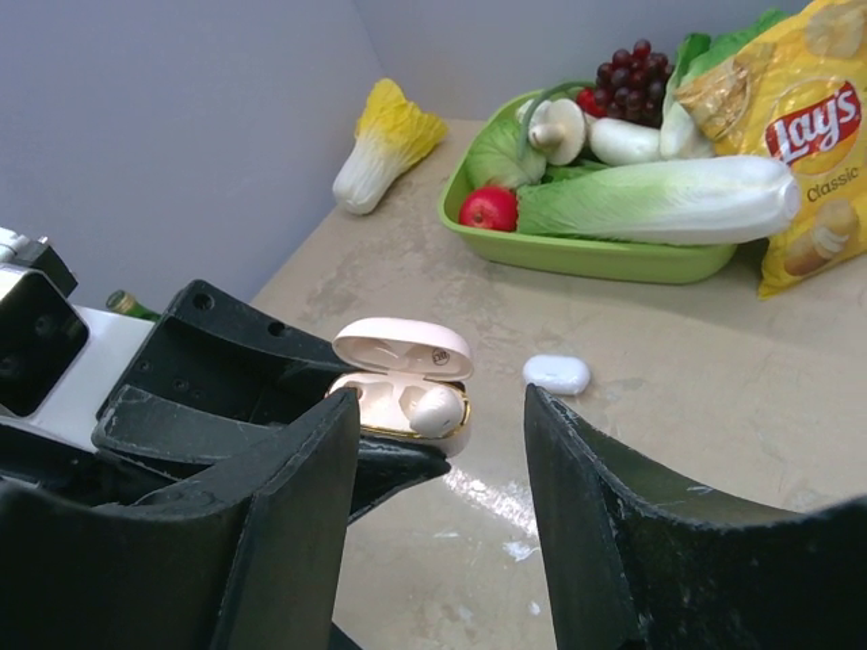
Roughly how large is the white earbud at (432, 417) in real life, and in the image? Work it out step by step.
Physical size ≈ 1.8 cm
Opposite edges: (418, 432), (456, 394)
Apparent size = √((456 - 418)² + (432 - 394)²) = 54 px
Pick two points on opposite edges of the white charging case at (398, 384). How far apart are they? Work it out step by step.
Physical size ≈ 4.8 cm
Opposite edges: (337, 379), (461, 390)
Apparent size = √((461 - 337)² + (390 - 379)²) = 124 px
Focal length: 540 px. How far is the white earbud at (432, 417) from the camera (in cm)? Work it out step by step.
Depth = focal length · physical size / apparent size = 540 · 1.8 / 54 = 18.0 cm
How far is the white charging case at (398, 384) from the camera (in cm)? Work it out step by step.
Depth = focal length · physical size / apparent size = 540 · 4.8 / 124 = 20.9 cm
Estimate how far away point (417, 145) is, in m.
0.83
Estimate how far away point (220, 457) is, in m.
0.19
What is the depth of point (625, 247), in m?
0.51
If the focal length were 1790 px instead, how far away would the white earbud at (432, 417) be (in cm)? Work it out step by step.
Depth = focal length · physical size / apparent size = 1790 · 1.8 / 54 = 59.7 cm
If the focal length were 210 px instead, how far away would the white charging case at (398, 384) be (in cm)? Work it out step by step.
Depth = focal length · physical size / apparent size = 210 · 4.8 / 124 = 8.1 cm
